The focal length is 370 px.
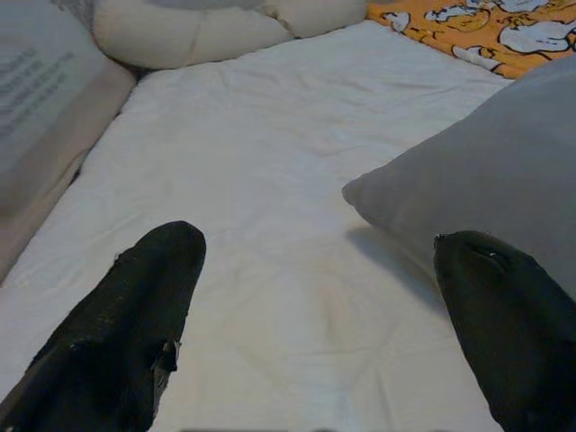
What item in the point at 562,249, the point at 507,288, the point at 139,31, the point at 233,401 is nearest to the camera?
the point at 507,288

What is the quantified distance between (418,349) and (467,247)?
22.6 centimetres

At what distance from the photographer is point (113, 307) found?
62mm

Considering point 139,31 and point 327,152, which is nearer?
point 327,152

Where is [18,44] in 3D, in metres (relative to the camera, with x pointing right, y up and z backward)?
(-0.454, 0.291, -0.627)

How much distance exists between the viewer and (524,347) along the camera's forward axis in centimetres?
6.7

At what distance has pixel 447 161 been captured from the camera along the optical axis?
27.1cm

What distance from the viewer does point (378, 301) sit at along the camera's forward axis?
1.065 ft

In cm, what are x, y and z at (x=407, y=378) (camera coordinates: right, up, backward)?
(8.6, -11.8, -27.1)

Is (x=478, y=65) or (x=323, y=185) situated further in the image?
(x=478, y=65)

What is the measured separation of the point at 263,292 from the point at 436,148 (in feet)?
0.649

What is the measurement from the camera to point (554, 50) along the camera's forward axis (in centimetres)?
66.1

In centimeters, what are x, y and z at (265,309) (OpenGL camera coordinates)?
(-2.1, -8.3, -33.8)

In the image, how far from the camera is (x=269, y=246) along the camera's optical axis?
1.314 ft

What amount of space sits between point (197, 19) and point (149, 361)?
1.054m

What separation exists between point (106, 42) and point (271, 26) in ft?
1.355

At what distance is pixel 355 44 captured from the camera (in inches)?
34.54

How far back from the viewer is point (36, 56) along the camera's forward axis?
66.2cm

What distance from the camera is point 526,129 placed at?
25.0cm

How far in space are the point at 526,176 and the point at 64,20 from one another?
0.923m

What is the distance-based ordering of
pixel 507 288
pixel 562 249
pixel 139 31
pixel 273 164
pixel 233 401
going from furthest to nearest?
1. pixel 139 31
2. pixel 273 164
3. pixel 233 401
4. pixel 562 249
5. pixel 507 288

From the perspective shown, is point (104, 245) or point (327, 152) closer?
point (104, 245)

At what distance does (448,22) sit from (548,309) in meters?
0.983
